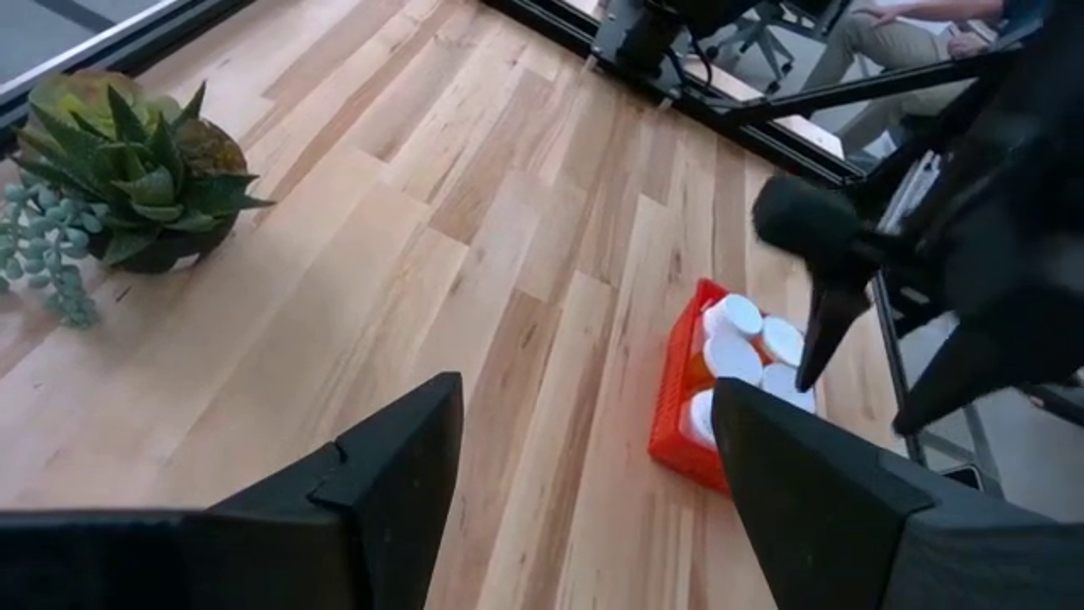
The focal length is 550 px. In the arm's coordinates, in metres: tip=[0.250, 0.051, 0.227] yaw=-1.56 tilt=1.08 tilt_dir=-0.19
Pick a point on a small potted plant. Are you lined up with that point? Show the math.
Small potted plant: at (92, 136)
Where the gripper would land, going straight down: below the picture
Error right in the picture ≈ -0.184 m
Error up in the picture ≈ 0.157 m
Picture right, in the arm's axes = (cos(yaw), sin(yaw)) = (cos(-1.56), sin(-1.56)) = (0.011, -1.000)
Picture up, in the arm's axes = (-sin(yaw), cos(yaw)) = (1.000, 0.011)
Move = error right × picture right + error up × picture up = -0.184 × (0.011, -1.000) + 0.157 × (1.000, 0.011) = (0.155, 0.186) m
Goal = tip + move = (0.250, 0.051) + (0.155, 0.186) = (0.405, 0.237) m
Distance to move = √(0.155² + 0.186²) = 0.242 m
Lined up (within 0.02 m)? 0.242 ≥ 0.02, so no
